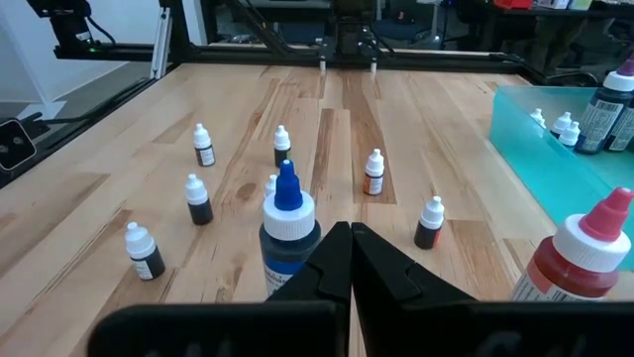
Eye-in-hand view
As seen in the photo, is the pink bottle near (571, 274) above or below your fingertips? The pink bottle near (571, 274) appears below the fingertips in the photo.
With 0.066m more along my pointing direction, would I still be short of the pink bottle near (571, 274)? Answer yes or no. no
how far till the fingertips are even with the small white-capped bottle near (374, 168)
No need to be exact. Approx. 20cm.
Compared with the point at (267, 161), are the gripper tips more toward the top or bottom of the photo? The gripper tips are nearer the bottom of the photo than the point at (267, 161).
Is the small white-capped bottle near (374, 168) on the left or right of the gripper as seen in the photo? Right, as far as I can tell.
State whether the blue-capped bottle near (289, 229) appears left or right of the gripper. Should be left.
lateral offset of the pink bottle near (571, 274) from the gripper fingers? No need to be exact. Probably 11cm right.
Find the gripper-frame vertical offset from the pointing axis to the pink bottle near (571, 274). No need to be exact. Move the gripper 4cm down.
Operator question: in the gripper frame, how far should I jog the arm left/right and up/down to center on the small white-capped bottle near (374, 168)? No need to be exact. Move the gripper 4cm right and 4cm down.
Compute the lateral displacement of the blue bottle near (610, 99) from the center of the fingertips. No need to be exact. Just about 32cm right.
